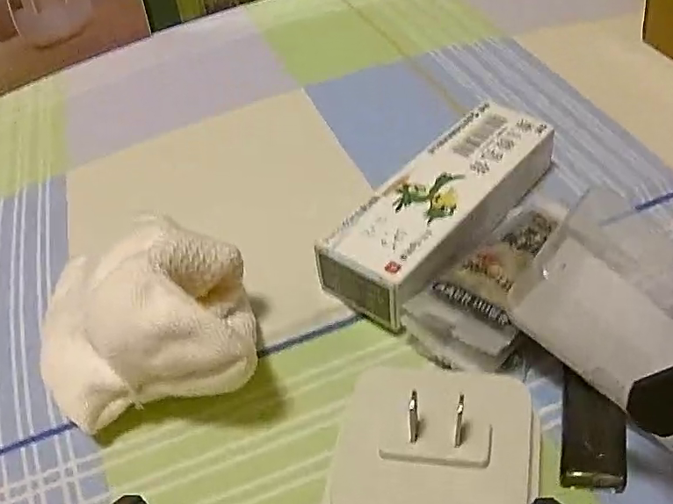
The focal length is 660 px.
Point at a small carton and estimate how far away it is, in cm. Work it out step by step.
Pixel: (456, 187)
Edge pixels: (399, 172), (475, 244)
Apparent size = √((475 - 399)² + (244 - 172)²) = 105 px
Real size ≈ 4.3 cm
Distance = focal length · real size / apparent size = 660 · 4.3 / 105 = 27.0 cm
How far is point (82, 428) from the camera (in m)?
0.22
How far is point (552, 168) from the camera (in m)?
0.30
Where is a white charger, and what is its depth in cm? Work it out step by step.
Pixel: (432, 480)
Edge pixels: (331, 464), (538, 485)
Apparent size = √((538 - 331)² + (485 - 464)²) = 208 px
Real size ≈ 5.9 cm
Distance = focal length · real size / apparent size = 660 · 5.9 / 208 = 18.7 cm
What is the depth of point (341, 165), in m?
0.32
